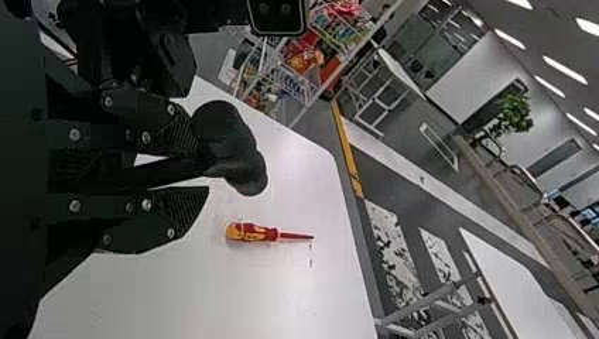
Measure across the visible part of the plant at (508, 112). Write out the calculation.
Actual size ≈ 79.2 cm
Endpoints: (506, 97), (512, 131)
Apparent size = sqrt((512 - 506)^2 + (131 - 97)^2) = 35 px
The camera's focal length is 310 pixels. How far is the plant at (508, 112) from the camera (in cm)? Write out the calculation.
Distance = focal length * actual size / apparent size = 310 * 79.2 / 35 = 701.5 cm
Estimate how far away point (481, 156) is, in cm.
717.3
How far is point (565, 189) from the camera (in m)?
7.146
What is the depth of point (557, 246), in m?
5.770
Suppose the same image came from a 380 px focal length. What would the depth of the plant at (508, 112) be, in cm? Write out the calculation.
Distance = focal length * actual size / apparent size = 380 * 79.2 / 35 = 859.9 cm
